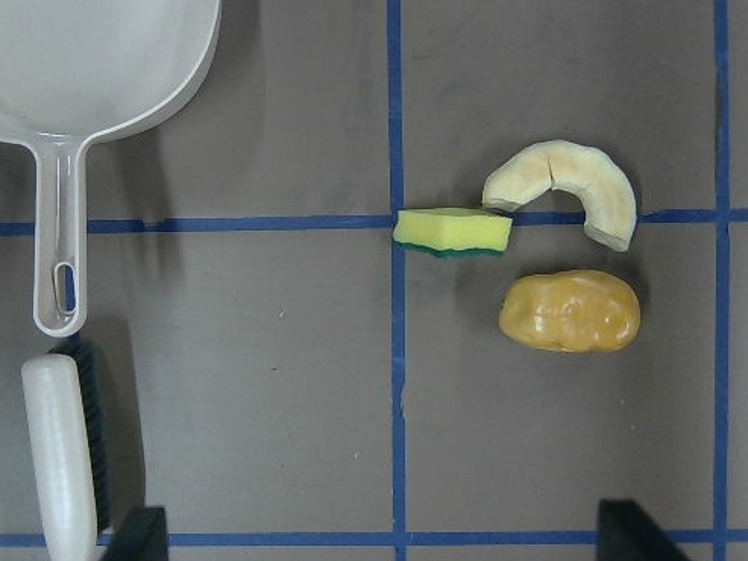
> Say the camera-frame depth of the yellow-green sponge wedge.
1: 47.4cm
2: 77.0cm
1: 47.4cm
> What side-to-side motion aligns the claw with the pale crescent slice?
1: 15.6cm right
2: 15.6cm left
1: 15.6cm right
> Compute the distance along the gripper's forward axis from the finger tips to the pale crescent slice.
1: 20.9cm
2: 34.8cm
2: 34.8cm
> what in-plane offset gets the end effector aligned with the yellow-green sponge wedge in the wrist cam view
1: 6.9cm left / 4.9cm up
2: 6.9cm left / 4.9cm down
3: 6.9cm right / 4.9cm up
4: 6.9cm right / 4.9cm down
3: 6.9cm right / 4.9cm up
